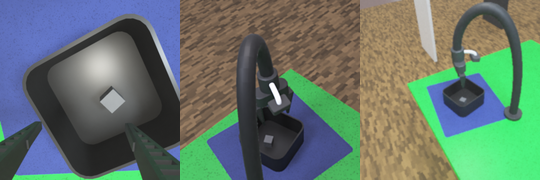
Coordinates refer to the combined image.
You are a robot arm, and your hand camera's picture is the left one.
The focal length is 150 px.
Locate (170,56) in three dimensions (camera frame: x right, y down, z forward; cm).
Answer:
(13.4, -5.6, 24.4)

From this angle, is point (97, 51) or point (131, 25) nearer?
point (131, 25)

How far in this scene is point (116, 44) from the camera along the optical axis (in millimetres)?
243

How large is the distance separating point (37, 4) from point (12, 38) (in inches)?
2.79

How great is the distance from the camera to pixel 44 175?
1.012 feet

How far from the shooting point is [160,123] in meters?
0.24

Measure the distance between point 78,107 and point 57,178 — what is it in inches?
6.46

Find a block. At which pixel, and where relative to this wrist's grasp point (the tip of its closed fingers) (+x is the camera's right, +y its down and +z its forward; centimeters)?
(112,99), offset (4.1, -2.0, 8.7)

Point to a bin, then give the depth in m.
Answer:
(89, 77), 0.257 m

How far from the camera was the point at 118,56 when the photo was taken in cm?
24.7

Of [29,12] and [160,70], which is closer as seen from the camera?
[160,70]

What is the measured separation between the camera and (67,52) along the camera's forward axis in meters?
0.20

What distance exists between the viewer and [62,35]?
24.8 cm

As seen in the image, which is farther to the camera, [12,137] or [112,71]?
[112,71]

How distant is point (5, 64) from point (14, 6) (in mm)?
98

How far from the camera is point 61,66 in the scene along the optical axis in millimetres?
256

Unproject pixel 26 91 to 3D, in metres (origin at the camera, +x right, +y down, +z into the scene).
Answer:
(-0.080, 0.002, 0.186)

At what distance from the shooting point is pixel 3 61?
26.3 centimetres

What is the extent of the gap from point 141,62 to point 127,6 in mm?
92
